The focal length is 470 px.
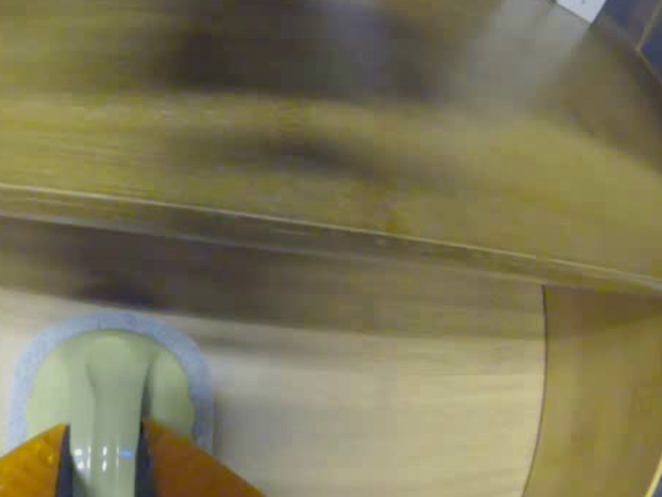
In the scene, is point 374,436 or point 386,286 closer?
point 374,436

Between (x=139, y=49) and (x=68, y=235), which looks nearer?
(x=139, y=49)

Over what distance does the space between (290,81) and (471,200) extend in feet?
0.168

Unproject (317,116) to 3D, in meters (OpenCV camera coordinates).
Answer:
(-0.001, -0.032, 0.098)

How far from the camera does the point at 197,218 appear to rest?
8.0 centimetres

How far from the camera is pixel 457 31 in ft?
0.485

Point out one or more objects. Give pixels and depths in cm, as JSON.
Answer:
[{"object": "countertop", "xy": [38, 49], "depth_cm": 8.0}]

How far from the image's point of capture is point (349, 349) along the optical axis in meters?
0.192

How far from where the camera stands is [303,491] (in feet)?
0.530

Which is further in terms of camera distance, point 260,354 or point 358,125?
point 260,354

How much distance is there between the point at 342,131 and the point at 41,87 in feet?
0.212

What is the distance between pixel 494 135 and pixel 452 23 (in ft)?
0.208

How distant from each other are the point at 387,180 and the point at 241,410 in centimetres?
11.6

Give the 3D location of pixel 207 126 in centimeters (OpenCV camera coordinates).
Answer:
(-2.3, -2.7, 8.6)

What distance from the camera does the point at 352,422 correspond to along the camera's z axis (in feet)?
0.592

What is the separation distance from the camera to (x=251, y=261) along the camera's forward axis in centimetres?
19.0

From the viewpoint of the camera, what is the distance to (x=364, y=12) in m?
0.130

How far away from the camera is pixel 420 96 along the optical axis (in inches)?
4.56
